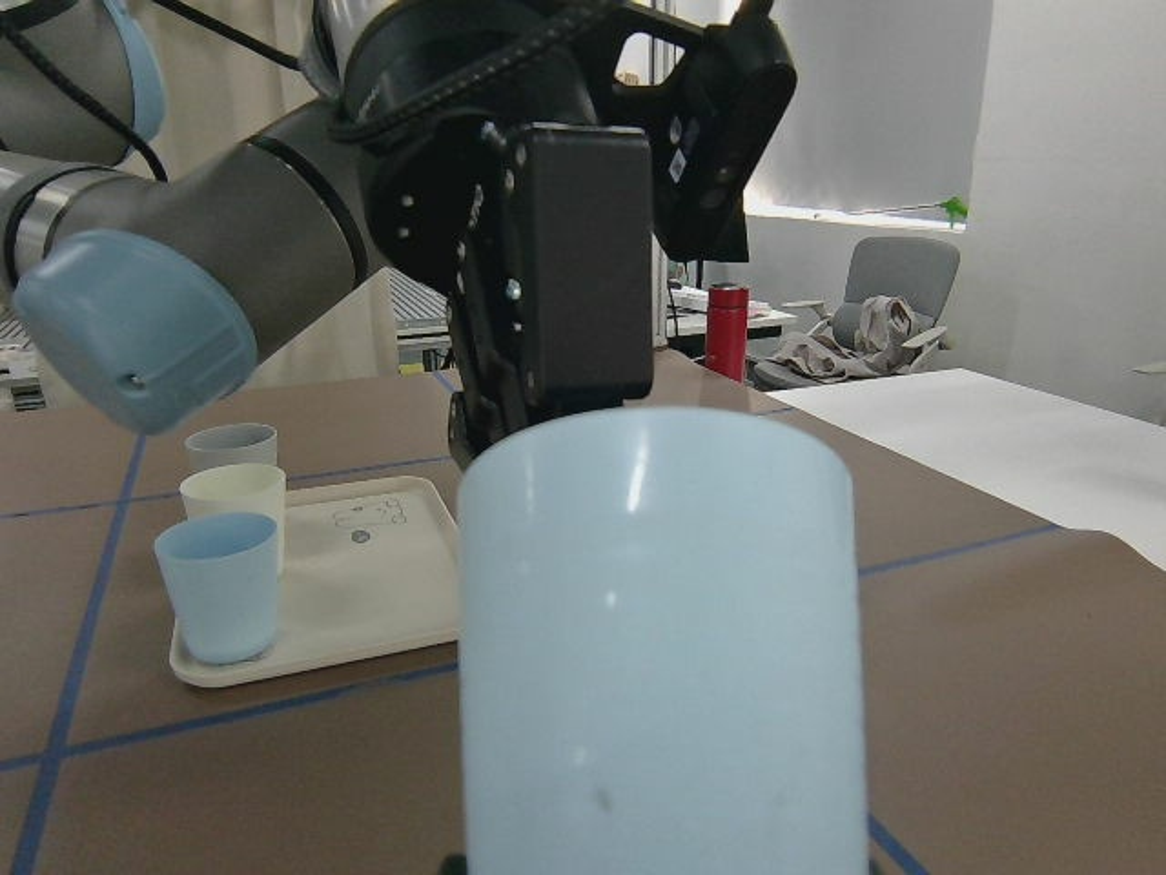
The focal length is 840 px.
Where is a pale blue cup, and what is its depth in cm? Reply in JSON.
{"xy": [221, 556], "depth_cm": 58.1}
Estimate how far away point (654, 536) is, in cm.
13.5
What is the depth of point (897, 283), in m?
3.060
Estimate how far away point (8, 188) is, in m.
0.363
